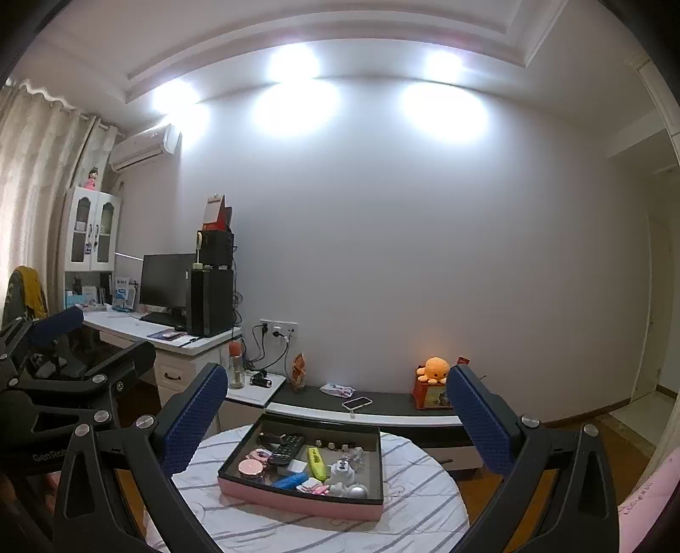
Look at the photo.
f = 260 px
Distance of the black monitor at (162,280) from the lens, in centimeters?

around 146.4 cm

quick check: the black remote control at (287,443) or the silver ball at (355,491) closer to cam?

the silver ball

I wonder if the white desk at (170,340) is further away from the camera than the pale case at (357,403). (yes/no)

no

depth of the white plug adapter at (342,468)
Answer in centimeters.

around 38.0 cm

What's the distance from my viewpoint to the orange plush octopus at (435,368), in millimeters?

around 1250 mm

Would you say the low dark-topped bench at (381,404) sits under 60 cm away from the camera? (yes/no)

no

